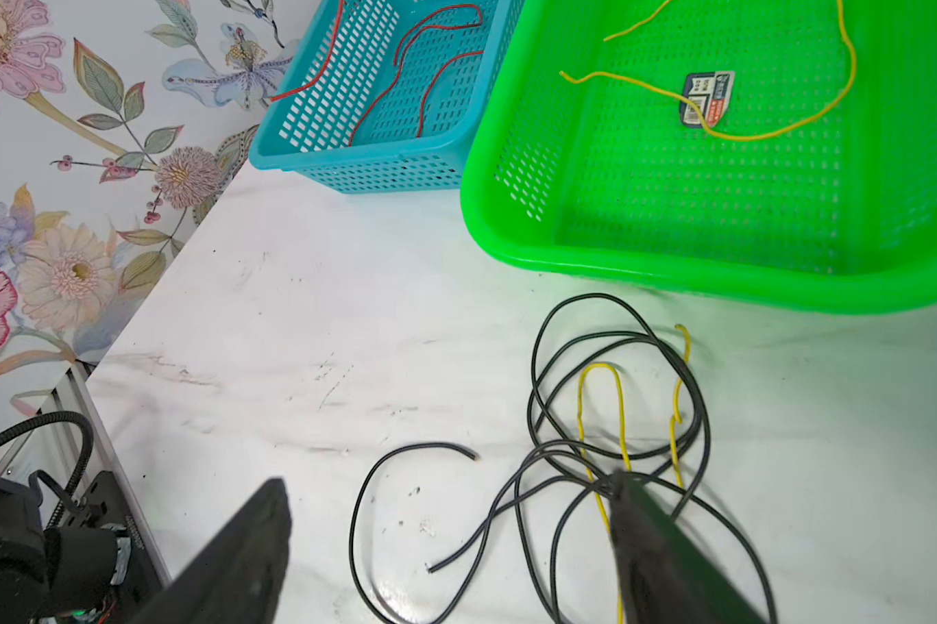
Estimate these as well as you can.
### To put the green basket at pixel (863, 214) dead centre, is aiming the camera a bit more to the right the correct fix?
yes

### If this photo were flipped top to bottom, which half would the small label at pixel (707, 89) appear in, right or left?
right

